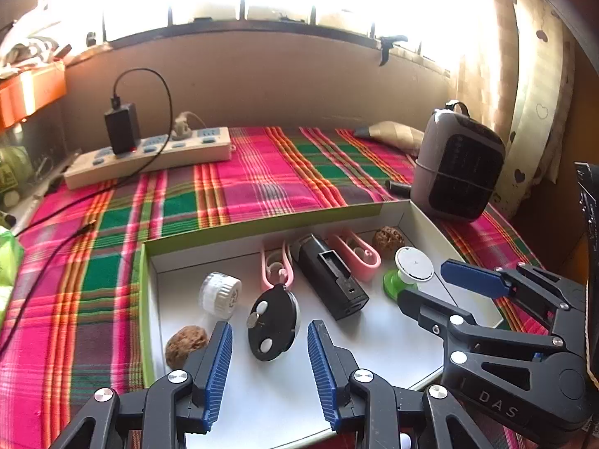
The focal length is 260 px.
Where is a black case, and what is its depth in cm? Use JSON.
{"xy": [329, 277], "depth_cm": 16.9}
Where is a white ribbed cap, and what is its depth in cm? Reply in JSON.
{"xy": [220, 293], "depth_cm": 14.9}
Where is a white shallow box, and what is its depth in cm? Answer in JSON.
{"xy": [389, 347], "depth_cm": 15.6}
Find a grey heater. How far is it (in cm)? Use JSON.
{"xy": [457, 168], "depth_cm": 20.7}
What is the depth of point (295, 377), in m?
0.14
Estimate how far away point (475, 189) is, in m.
0.21
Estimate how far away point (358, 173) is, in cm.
32.0
